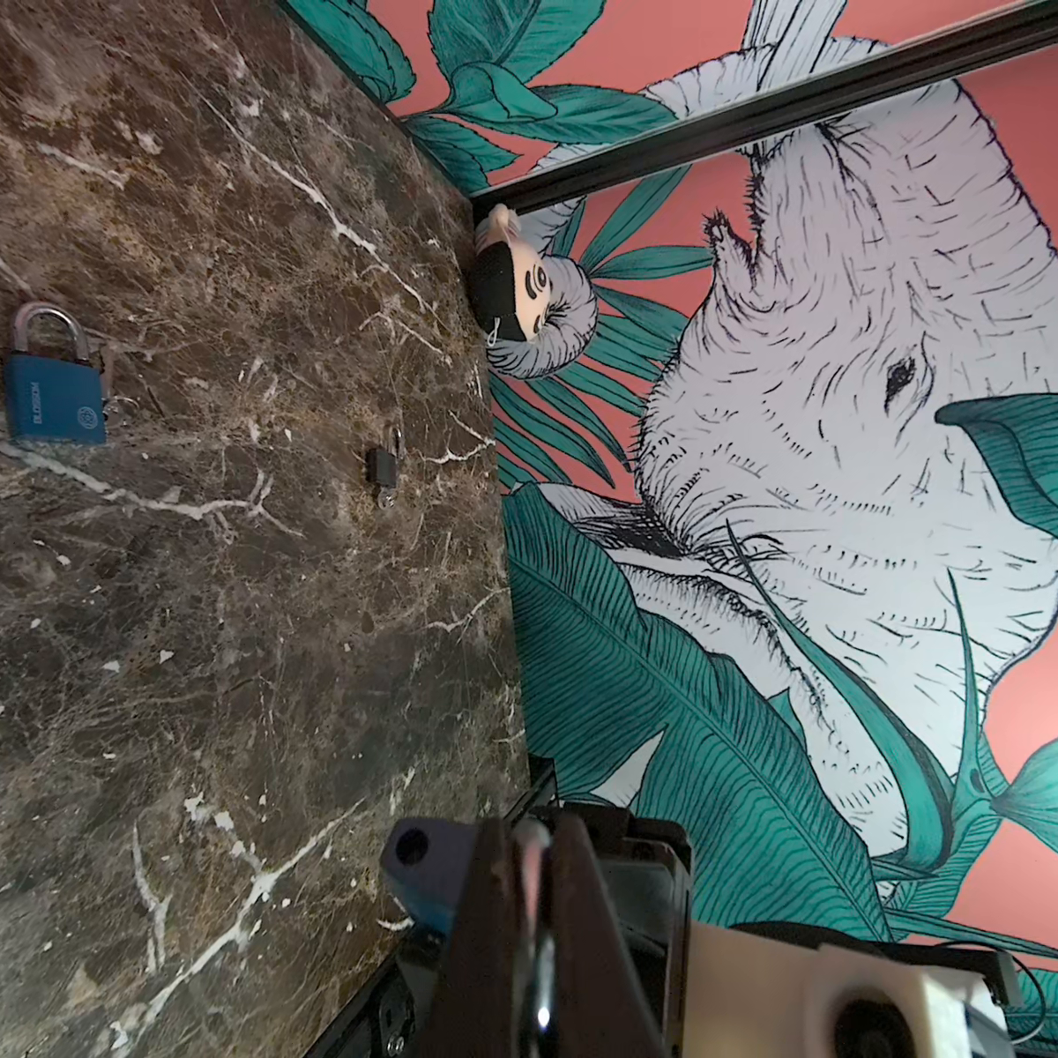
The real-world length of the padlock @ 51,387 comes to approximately 0.064 metres.
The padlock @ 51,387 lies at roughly 0.273 metres from the camera.
